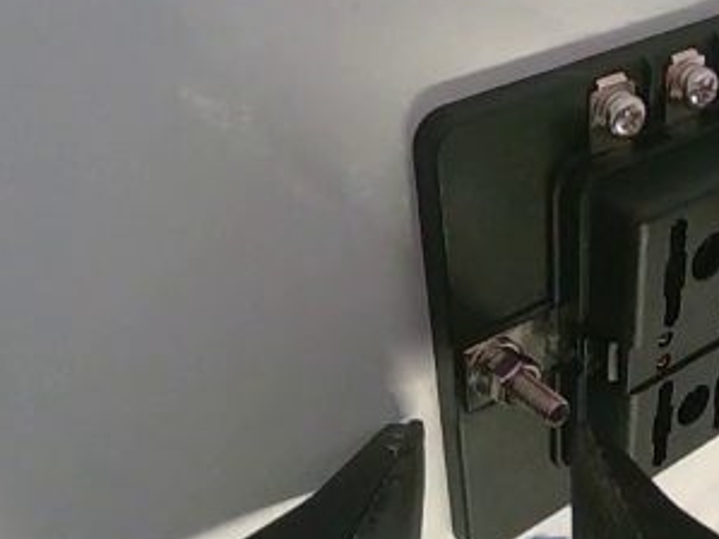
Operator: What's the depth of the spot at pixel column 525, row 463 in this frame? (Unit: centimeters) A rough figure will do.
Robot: 16
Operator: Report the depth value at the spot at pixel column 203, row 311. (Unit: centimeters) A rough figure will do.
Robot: 12
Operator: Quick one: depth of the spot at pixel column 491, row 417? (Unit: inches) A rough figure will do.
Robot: 6
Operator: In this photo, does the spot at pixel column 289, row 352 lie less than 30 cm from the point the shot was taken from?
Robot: yes
